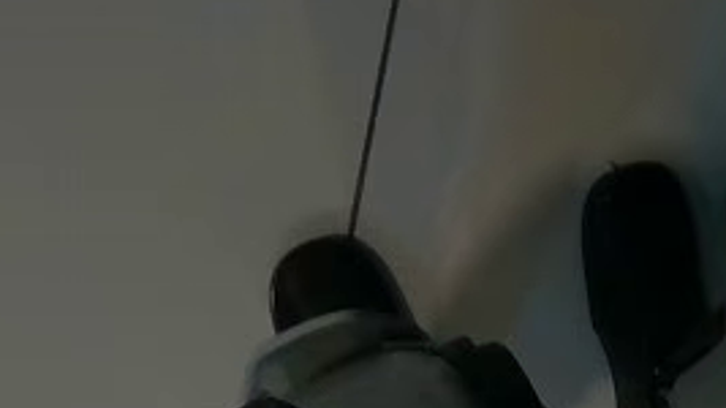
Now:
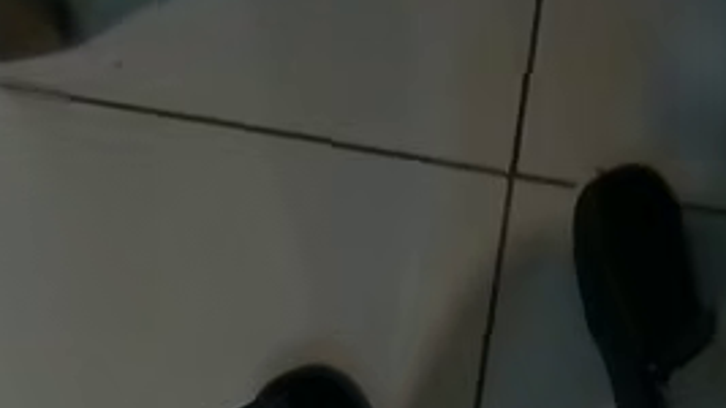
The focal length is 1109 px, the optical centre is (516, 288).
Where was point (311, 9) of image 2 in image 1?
out of view
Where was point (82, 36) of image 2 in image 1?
out of view
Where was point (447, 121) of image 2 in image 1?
out of view
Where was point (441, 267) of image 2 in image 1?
out of view
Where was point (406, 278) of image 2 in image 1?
out of view
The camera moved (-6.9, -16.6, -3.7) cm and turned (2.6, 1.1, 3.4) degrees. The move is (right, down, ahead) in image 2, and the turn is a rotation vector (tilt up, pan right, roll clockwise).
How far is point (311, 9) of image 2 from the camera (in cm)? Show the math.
In image 1: out of view, so can't triangulate
Depth by eye ≈ 62.9 cm
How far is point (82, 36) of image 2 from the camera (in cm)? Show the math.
In image 1: out of view, so can't triangulate
Depth by eye ≈ 59.0 cm
